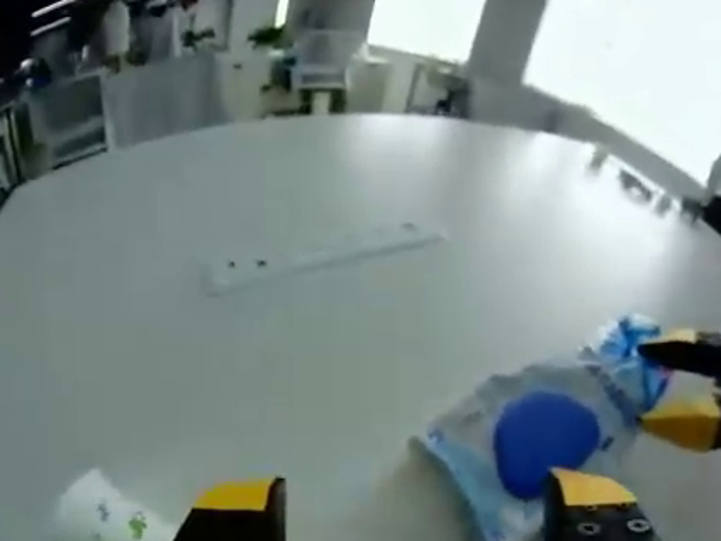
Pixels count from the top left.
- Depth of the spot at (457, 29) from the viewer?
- Looks like 263.6 cm.
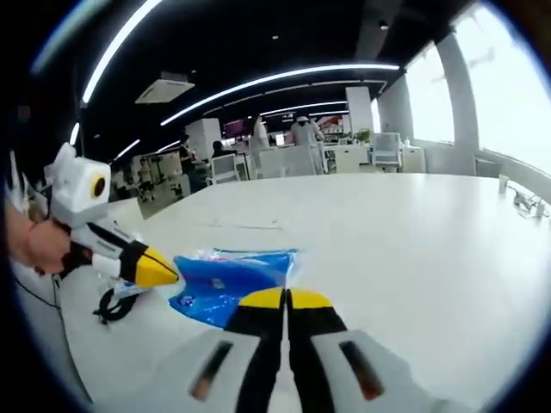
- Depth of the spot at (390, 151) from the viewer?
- Looks like 234.9 cm.
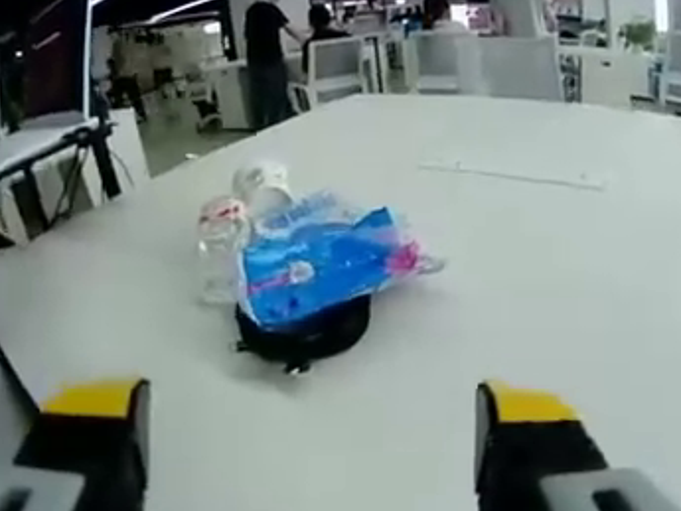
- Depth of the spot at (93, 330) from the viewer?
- Looks like 34.0 cm.
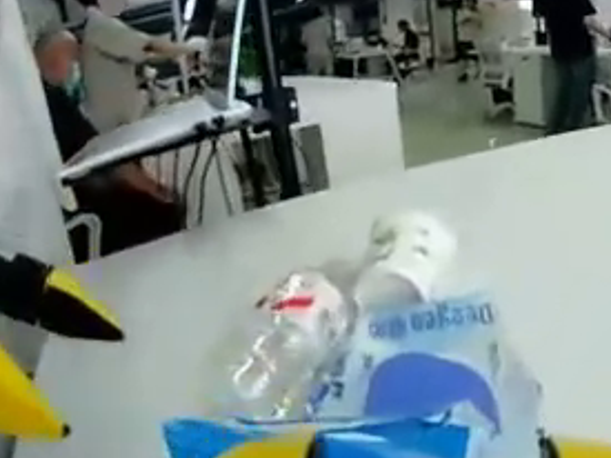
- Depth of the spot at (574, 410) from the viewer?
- Looks like 22.3 cm.
